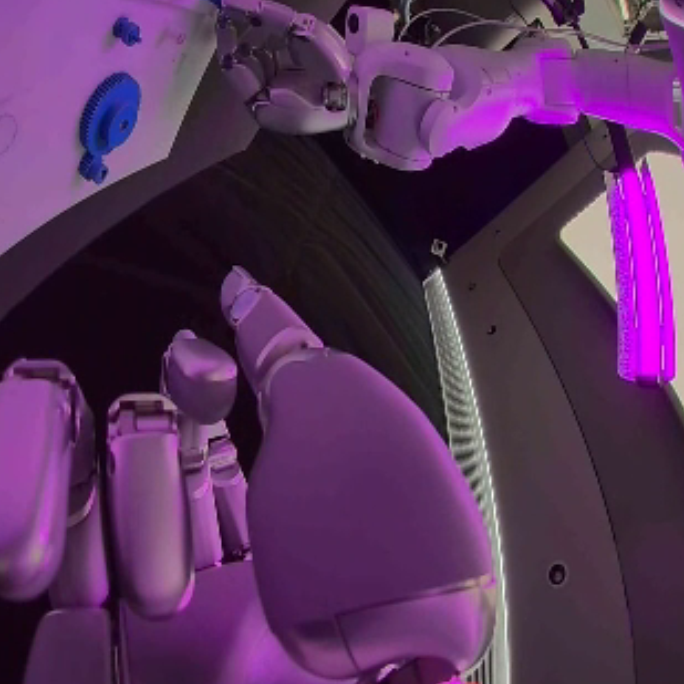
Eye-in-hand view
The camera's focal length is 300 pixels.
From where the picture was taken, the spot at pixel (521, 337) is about 199 cm away.
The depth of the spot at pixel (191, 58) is 24 cm.
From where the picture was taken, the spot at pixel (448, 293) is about 282 cm away.
